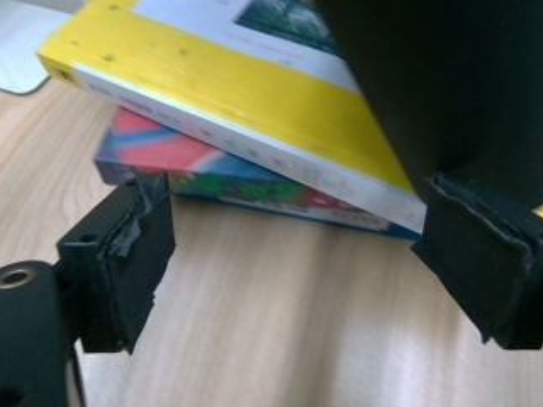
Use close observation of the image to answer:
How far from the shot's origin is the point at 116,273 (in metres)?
0.073

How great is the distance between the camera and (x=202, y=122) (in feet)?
0.463

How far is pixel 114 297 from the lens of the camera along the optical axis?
0.239 feet

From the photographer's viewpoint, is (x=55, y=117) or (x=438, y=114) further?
(x=55, y=117)

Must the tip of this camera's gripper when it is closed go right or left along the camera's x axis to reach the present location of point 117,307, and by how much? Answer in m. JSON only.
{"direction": "left", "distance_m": 0.042}

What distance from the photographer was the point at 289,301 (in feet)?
0.545

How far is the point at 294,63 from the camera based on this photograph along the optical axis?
15.2 cm

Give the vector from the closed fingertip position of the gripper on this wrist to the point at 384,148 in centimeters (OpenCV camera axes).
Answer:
(3.0, -2.2, 2.0)

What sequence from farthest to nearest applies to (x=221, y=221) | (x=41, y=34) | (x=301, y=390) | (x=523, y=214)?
1. (x=41, y=34)
2. (x=221, y=221)
3. (x=301, y=390)
4. (x=523, y=214)

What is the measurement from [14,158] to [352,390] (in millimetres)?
216

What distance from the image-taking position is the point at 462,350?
0.507 ft

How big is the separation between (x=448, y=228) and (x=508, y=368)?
0.106 metres

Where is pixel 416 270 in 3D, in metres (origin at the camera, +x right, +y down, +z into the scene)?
(0.068, 0.032, 0.173)

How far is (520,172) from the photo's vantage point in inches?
3.88

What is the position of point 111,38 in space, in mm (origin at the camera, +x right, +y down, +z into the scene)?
(-70, -73, 161)

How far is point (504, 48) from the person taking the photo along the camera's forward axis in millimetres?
80

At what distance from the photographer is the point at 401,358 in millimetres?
154

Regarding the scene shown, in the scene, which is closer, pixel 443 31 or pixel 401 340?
pixel 443 31

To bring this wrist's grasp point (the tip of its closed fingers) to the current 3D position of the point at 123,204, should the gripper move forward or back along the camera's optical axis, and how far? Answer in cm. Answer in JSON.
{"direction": "back", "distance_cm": 2.7}

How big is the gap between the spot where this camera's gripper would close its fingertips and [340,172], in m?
0.024

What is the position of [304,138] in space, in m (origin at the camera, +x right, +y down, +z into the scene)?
(0.012, -0.024, 0.133)

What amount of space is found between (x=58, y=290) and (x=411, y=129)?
0.094 m

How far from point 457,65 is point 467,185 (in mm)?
28

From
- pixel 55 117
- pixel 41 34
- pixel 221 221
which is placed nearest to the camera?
pixel 221 221

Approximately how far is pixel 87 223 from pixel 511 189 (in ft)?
0.342

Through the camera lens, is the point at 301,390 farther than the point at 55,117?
No

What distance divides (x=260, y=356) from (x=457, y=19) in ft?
0.449
